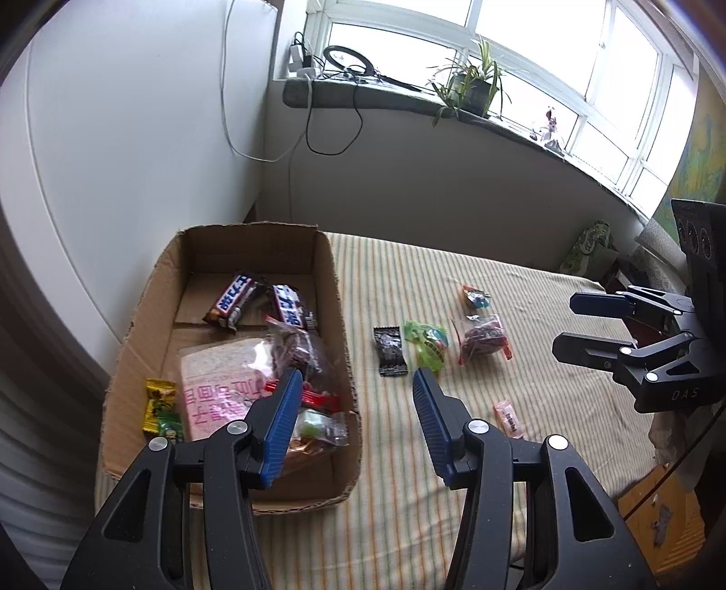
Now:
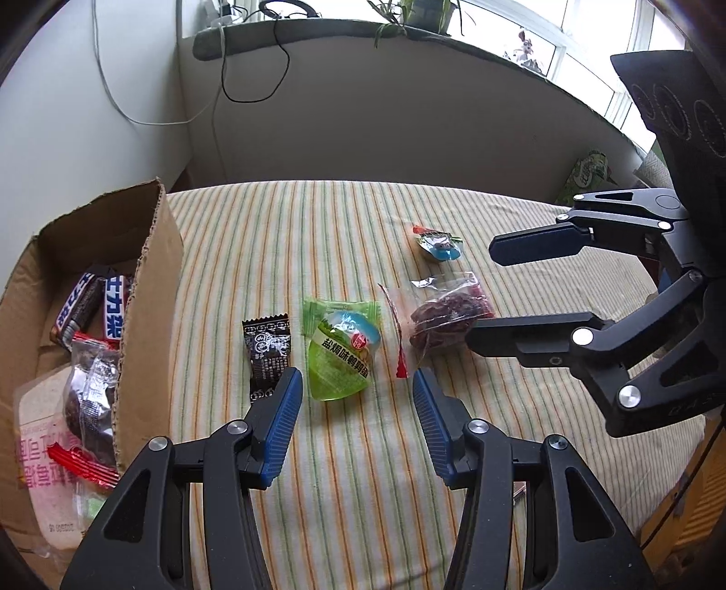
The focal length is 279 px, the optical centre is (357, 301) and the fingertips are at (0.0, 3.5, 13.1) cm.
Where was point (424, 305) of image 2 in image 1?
[473, 329]
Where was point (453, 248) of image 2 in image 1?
[485, 301]
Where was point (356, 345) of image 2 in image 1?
[439, 345]
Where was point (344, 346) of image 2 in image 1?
[434, 345]
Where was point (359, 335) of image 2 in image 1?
[440, 341]
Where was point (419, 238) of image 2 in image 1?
[466, 293]
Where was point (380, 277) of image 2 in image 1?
[444, 313]
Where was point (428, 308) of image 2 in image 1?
[474, 331]
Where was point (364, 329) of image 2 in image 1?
[442, 338]
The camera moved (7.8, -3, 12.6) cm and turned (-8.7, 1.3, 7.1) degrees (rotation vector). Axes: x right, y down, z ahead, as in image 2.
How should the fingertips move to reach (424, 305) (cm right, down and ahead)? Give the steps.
In image 1: (473, 329)
Lens distortion: too large to triangulate
Estimated depth ≈ 15.5 cm
Right of the camera = (x − centre x) × depth / focal length = (424 − 357) × 15.5 / 279 = 3.7 cm
Down from the camera = (y − centre y) × depth / focal length = (305 − 301) × 15.5 / 279 = 0.2 cm
Offset = (right, down, depth) − fingertips = (3.7, 0.2, 15.5) − (0.0, 3.5, 13.1) = (3.7, -3.3, 2.4) cm
Would closing now pinch that exact spot? no
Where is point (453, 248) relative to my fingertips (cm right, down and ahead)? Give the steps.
In image 1: (485, 301)
Lens distortion: too large to triangulate
Estimated depth ≈ 19.9 cm
Right of the camera ≈ 7.2 cm
Down from the camera ≈ -3.9 cm
Offset = (right, down, depth) − fingertips = (7.2, -3.9, 19.9) − (0.0, 3.5, 13.1) = (7.2, -7.4, 6.8) cm
Would closing now pinch that exact spot? no
